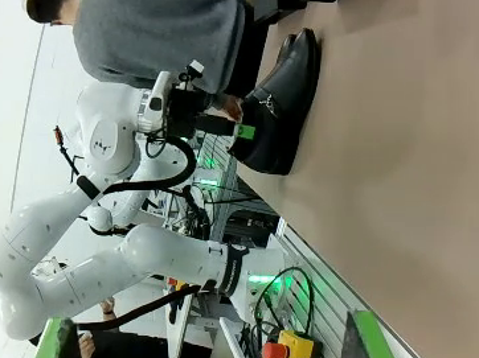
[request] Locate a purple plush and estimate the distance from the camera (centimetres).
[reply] Not in this picture.
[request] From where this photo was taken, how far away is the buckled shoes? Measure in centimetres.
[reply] 80.7
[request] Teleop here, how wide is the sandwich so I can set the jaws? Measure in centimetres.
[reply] Not visible.
